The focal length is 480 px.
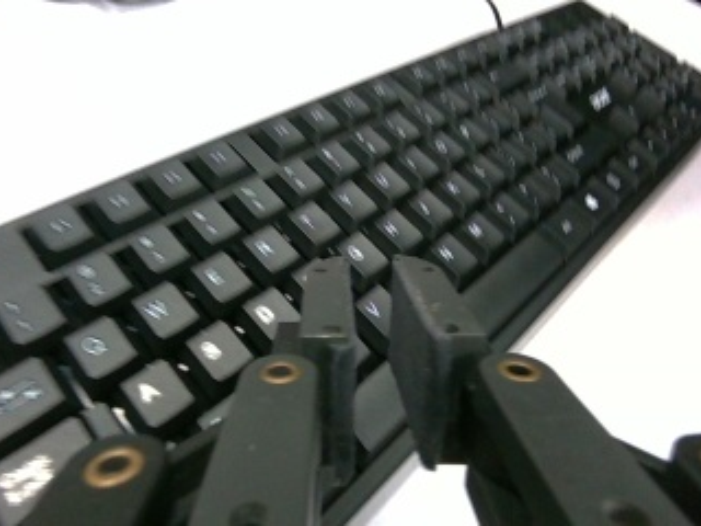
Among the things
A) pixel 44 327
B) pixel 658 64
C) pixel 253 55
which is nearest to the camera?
pixel 44 327

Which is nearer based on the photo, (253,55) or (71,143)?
(71,143)

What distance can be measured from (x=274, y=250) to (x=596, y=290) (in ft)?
0.46

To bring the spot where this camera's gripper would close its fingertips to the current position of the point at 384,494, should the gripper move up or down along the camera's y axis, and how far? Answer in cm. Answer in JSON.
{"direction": "down", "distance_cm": 5.8}

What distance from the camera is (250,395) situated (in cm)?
6.5

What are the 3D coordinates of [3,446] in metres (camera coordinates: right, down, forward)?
(-0.078, 0.041, 0.103)

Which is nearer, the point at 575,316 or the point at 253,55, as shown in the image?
the point at 575,316

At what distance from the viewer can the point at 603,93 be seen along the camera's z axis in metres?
0.27

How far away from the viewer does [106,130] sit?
0.19 meters

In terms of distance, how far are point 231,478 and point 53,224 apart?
11.7 cm

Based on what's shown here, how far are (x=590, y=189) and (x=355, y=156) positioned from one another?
0.11 m

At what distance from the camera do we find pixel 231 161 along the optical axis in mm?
165

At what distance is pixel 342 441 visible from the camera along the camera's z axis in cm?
7.9

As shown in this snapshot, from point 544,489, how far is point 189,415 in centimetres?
9.2

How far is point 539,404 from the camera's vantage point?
0.209 feet

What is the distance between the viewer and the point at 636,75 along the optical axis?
291 millimetres

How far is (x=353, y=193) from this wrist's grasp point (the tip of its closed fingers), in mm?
65

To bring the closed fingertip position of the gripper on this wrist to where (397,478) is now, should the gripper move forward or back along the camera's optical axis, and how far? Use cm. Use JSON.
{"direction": "forward", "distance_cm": 2.4}

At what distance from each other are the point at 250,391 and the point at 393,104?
0.17 metres

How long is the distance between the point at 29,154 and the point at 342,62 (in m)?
0.16

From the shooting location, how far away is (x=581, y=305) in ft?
0.65

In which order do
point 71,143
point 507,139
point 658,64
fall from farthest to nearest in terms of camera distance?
point 658,64 → point 507,139 → point 71,143

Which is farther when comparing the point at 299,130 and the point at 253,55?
the point at 253,55

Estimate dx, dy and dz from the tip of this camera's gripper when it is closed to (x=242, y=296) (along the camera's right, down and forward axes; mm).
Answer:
(-37, 3, 25)

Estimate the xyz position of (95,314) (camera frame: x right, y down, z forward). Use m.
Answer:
(-0.069, 0.014, 0.126)

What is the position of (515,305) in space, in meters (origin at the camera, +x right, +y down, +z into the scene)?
(0.056, 0.015, 0.164)

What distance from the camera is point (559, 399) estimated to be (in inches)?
2.55
